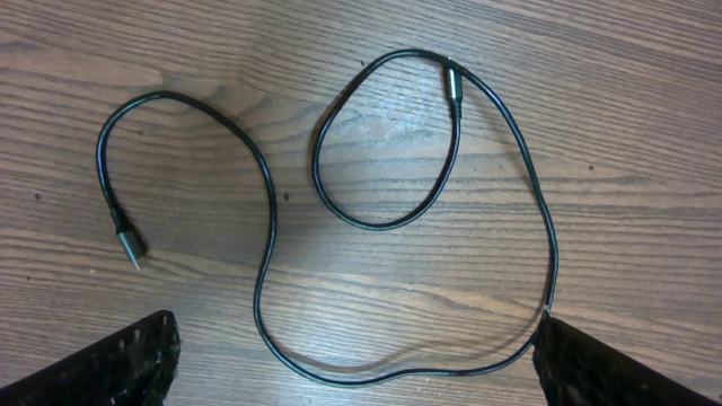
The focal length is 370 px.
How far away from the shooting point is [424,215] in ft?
0.918

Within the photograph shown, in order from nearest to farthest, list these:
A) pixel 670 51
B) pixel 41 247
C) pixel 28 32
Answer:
pixel 28 32 → pixel 41 247 → pixel 670 51

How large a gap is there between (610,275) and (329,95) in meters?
0.279

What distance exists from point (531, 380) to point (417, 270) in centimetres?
15.7

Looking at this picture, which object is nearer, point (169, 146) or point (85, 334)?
point (169, 146)

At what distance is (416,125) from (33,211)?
0.269 meters

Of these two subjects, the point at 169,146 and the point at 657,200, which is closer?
the point at 169,146

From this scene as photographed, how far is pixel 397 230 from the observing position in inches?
11.02

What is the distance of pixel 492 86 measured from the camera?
0.870 ft

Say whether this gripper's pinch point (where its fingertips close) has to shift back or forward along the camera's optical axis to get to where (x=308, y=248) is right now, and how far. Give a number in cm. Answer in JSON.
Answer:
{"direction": "forward", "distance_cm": 17.9}

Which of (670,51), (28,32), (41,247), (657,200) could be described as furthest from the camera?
(657,200)

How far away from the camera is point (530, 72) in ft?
0.873

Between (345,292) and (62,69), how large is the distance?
0.241 m

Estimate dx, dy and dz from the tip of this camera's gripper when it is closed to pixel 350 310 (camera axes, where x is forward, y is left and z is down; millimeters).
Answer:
(194, 9, 51)

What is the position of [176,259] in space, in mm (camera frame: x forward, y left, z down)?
(264, 135, 41)

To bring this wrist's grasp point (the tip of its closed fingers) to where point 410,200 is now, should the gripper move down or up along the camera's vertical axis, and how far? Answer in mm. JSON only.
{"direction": "up", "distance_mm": 36}

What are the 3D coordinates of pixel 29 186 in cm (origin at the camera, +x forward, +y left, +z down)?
(24.1, 22.2, -1.1)

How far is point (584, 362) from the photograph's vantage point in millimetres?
75

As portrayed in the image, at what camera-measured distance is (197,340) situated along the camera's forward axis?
0.280m

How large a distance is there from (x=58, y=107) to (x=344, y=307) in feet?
0.781

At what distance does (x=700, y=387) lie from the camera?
1.157ft

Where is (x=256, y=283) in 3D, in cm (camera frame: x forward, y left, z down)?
(27.5, 7.9, 6.0)

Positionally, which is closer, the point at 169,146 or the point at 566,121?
the point at 169,146

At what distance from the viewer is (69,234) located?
25.1 centimetres

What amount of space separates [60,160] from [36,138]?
19 millimetres

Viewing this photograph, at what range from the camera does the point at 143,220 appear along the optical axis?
255 mm

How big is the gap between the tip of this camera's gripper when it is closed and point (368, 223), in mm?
181
